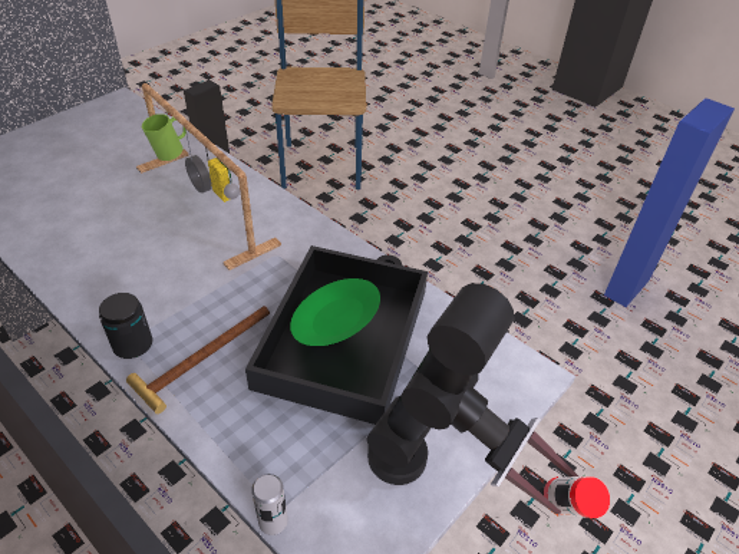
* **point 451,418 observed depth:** 0.95 meters
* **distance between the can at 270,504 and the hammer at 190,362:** 0.44 meters
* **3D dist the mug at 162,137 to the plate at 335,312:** 0.72 meters
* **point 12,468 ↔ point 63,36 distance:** 1.43 meters
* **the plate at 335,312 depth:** 1.41 meters
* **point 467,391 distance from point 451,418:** 0.05 meters
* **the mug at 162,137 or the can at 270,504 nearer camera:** the can
